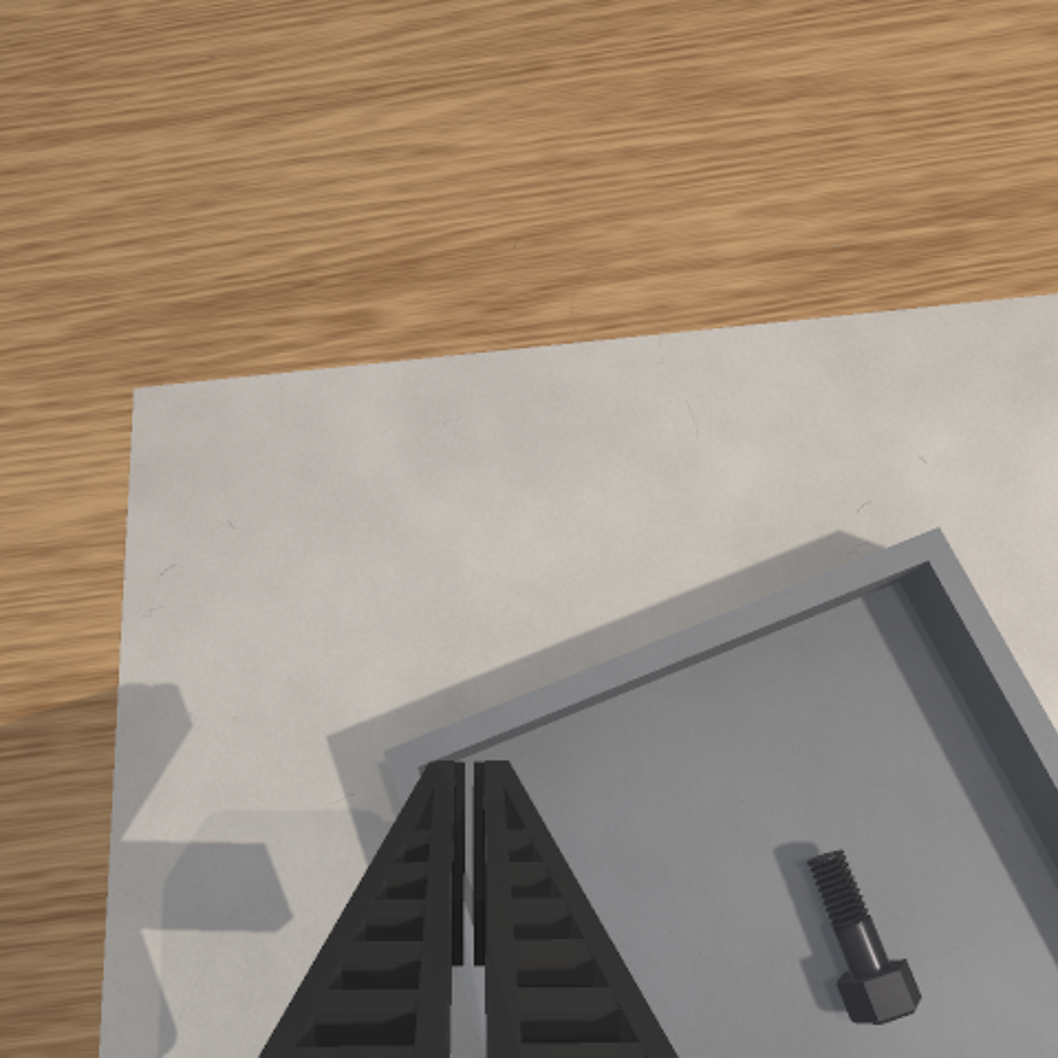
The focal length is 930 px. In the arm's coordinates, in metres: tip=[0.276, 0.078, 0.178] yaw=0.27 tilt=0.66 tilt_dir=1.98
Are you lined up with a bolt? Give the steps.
Bolt: pixel (862, 948)
Where the gripper would land if it went straight down: (514, 803)
Gap right in the image ≈ 0.067 m
Gap up in the image ≈ -0.028 m
Image right, in the arm's axes = (cos(yaw), sin(yaw)) = (cos(0.27), sin(0.27)) = (0.964, 0.267)
Image up, in the arm's axes = (-sin(yaw), cos(yaw)) = (-0.267, 0.964)
Move = gap right × image right + gap up × image up = 0.067 × (0.964, 0.267) + (-0.028) × (-0.267, 0.964) = (0.072, -0.009) m
New position = tip + move = (0.276, 0.078) + (0.072, -0.009) = (0.348, 0.069) m
Length of the move = √(0.072² + (-0.009)²) = 0.073 m
Lined up (within 0.02 m)? 0.073 ≥ 0.02, so no
